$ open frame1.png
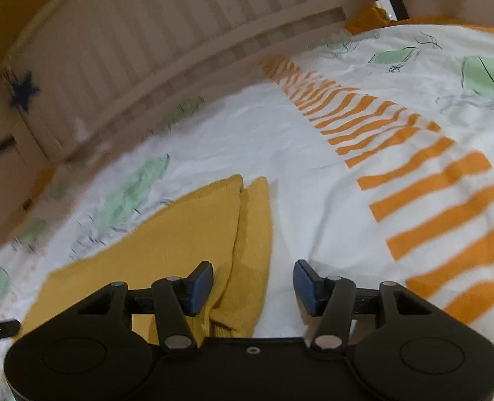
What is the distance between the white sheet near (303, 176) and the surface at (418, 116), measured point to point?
Approx. 132 mm.
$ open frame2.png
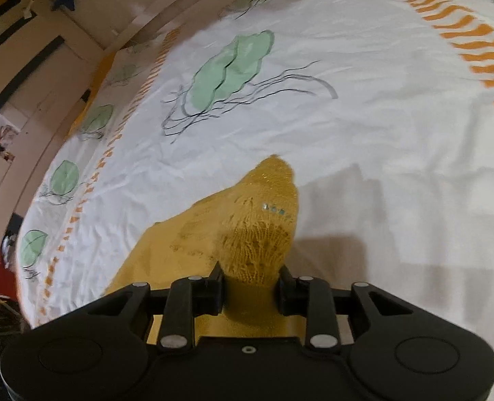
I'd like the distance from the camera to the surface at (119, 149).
Approx. 618 mm.
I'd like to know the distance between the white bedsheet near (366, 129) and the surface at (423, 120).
Approx. 56 mm.
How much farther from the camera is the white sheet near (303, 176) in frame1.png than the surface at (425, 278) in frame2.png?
102 mm.
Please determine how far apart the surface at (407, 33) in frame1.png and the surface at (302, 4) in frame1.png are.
Approx. 698 mm.
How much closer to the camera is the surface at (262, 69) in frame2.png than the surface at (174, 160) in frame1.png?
109 mm.
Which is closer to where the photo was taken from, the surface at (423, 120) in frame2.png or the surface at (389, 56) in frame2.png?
The surface at (423, 120) in frame2.png.
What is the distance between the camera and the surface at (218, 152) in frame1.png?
Approx. 389 mm.
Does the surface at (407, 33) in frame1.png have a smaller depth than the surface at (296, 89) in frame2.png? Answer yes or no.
No.
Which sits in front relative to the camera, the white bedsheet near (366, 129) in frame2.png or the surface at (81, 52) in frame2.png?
The white bedsheet near (366, 129) in frame2.png.
